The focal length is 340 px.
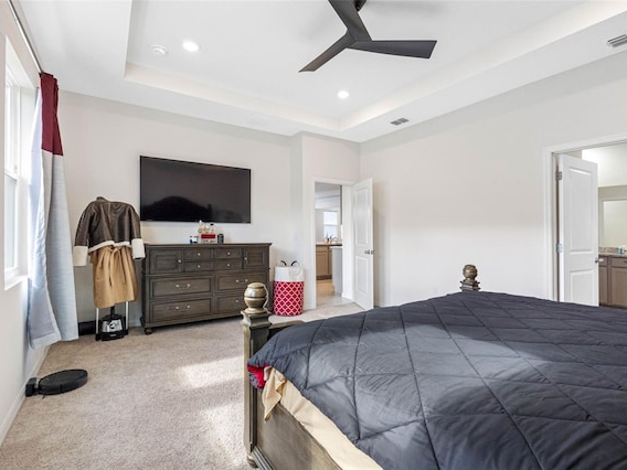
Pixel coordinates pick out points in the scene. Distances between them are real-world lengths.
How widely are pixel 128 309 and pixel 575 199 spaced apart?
16.3ft

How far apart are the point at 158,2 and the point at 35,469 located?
2983mm

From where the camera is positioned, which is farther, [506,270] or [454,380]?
[506,270]

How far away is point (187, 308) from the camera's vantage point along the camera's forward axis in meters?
4.00

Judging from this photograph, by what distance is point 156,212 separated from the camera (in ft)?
13.9

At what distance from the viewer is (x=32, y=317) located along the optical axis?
2.52 m

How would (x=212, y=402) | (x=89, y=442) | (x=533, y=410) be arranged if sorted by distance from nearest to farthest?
1. (x=533, y=410)
2. (x=89, y=442)
3. (x=212, y=402)

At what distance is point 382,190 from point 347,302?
1.85 metres

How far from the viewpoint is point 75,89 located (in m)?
3.75

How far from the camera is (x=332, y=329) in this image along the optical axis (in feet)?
4.51

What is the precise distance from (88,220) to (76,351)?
1252mm

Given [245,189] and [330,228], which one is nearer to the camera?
[245,189]

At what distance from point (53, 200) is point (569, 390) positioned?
11.1ft

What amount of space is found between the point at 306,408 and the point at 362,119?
161 inches

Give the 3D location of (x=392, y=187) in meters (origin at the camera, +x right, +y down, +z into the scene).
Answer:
(1.15, -0.70, 4.96)

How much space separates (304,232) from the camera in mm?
5014

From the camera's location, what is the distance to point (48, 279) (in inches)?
110

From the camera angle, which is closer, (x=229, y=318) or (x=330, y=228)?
(x=229, y=318)

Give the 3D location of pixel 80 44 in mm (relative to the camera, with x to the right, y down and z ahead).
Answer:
(-1909, -1561, 2869)

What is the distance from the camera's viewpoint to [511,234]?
3.58 meters

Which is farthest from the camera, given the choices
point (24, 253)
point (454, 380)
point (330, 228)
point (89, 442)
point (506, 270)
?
point (330, 228)

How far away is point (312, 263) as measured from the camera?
505 cm

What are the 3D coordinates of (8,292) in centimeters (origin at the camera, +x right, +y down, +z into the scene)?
(-183, 35, 212)
